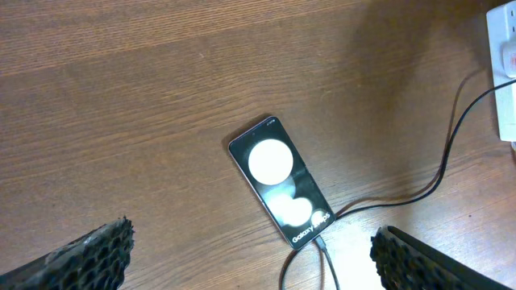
### If the power strip slid sideways at a constant speed, which way, right or left, would get it out of the photo sooner?
Right

### If a text caption were centered exactly between the power strip and the phone, on which side of the caption would the phone be: left or right?
Left

